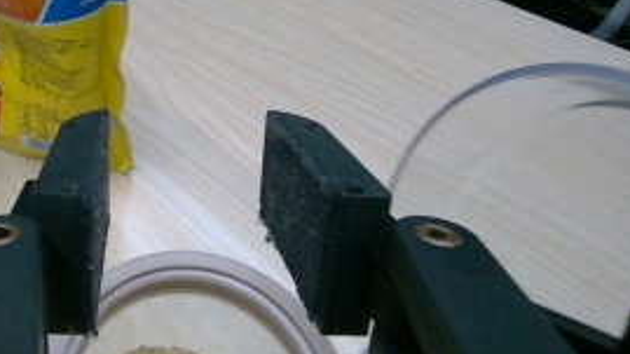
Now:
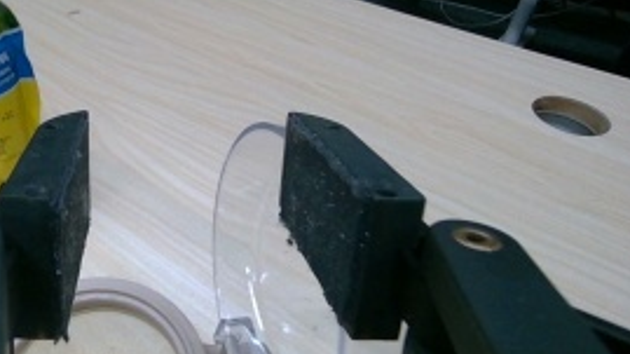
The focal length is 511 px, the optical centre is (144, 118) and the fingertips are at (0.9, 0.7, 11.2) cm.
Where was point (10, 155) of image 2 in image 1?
[79, 93]
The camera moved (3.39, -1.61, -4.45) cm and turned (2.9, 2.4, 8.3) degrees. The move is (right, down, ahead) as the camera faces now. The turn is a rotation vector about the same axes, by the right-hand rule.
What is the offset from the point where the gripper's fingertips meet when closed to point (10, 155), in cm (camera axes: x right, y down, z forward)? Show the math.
In image 1: (79, 93)
Lens distortion: small
Without the rotation = (79, 93) rotated by (-2.9, -2.4, -8.3) degrees = (56, 130)
Disparity in x = 56 - 10 = 46 px
Pixels from centre = 56 - 144 = -88 px
Depth = (focal length * move right - pixels from centre * move ahead) / disparity = (511 * 3.39 - (-88) * (-4.45)) / 46 = (1732.29 - 391.6) / 46 = 1340.69 / 46 = 29.1 cm
Right of the camera = (x - centre x) * depth / focal length = (10 - 144) * 29.1 / 511 = -7.6 cm
Down from the camera = (y - centre y) * depth / focal length = (155 - 118) * 29.1 / 511 = 2.1 cm
From the fingertips = (right, down, depth) - fingertips = (-7.6, 2.1, 29.1) - (0.9, 0.7, 11.2) = (-8.5, 1.4, 17.9) cm
Between the fingers? no
